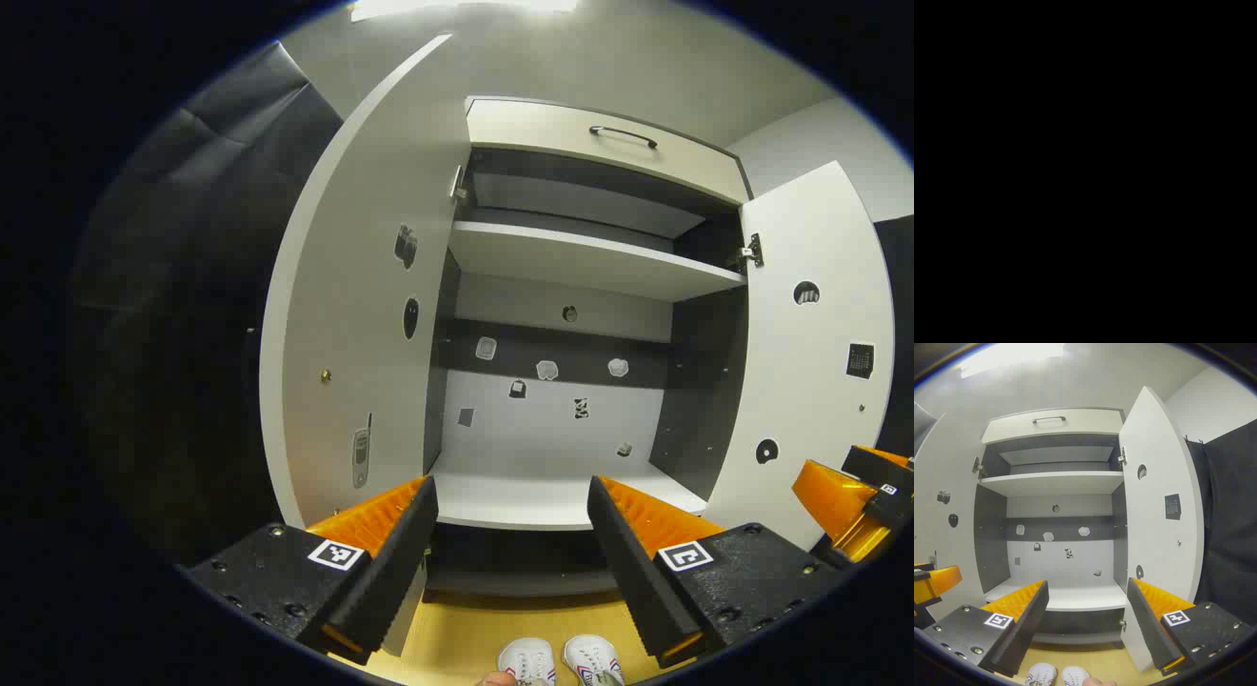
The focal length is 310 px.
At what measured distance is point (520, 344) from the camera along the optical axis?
646 millimetres

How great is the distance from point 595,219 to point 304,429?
0.739 metres

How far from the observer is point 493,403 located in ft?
2.138

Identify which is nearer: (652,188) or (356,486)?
(356,486)

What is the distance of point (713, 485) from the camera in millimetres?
309

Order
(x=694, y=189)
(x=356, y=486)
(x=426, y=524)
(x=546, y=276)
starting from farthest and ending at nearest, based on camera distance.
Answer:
(x=546, y=276) > (x=694, y=189) > (x=356, y=486) > (x=426, y=524)

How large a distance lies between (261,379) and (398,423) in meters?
0.179

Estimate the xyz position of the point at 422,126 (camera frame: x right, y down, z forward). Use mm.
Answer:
(-41, -201, 190)

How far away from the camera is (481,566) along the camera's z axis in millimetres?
419

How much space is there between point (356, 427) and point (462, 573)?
46.2 cm

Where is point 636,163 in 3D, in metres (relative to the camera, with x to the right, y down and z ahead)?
(0.279, -0.347, 0.359)

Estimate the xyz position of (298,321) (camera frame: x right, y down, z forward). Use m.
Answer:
(-0.069, -0.010, 0.119)

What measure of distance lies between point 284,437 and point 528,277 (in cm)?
60.3

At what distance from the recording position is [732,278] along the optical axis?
33.0cm

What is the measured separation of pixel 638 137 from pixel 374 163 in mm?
519

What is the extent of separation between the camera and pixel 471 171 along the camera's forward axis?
48.6 cm

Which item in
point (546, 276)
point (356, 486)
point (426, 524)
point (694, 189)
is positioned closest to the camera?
point (426, 524)

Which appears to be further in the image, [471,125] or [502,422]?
[502,422]

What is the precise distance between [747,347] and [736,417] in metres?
0.127

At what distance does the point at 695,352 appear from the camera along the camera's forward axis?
46.3 centimetres

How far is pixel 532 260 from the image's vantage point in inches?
20.24

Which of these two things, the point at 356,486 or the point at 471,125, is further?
the point at 471,125

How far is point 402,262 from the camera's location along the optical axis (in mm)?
237
